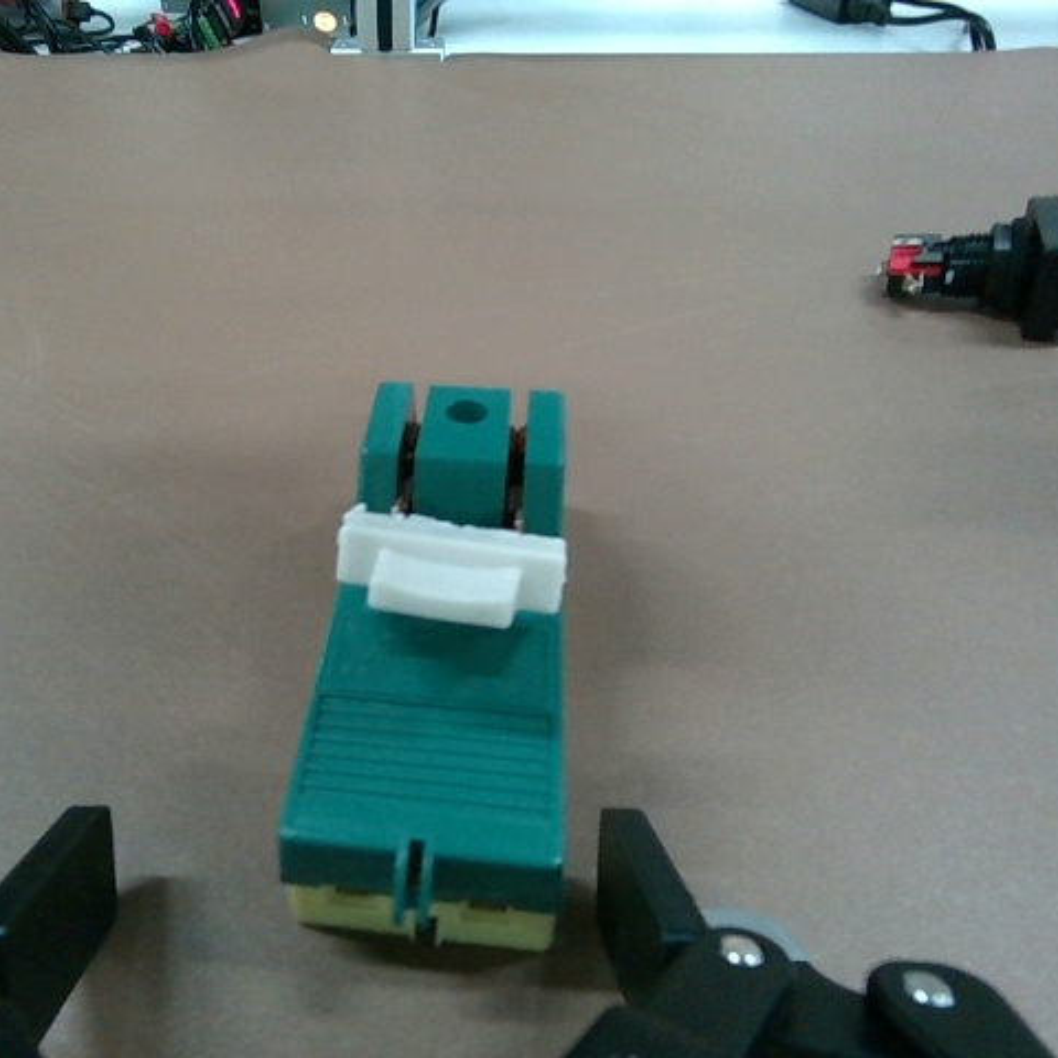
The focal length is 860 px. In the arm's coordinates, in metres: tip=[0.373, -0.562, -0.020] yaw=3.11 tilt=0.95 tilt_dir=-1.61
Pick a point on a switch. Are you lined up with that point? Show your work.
Switch: pixel (435, 728)
Where the gripper would land, going straight down: (356, 861)
Gap right in the picture ≈ 0.015 m
Gap up in the picture ≈ 0.001 m
Picture right, in the arm's axes = (cos(yaw), sin(yaw)) = (cos(3.11), sin(3.11)) = (-1.000, 0.032)
Picture up, in the arm's axes = (-sin(yaw), cos(yaw)) = (-0.032, -1.000)
Move = gap right × picture right + gap up × picture up = 0.015 × (-1.000, 0.032) + 0.001 × (-0.032, -1.000) = (-0.015, -0.001) m
Target = tip + move = (0.373, -0.562) + (-0.015, -0.001) = (0.358, -0.563) m
Distance to move = √((-0.015)² + (-0.001)²) = 0.015 m
Lined up (within 0.02 m)? 0.015 < 0.02, so yes
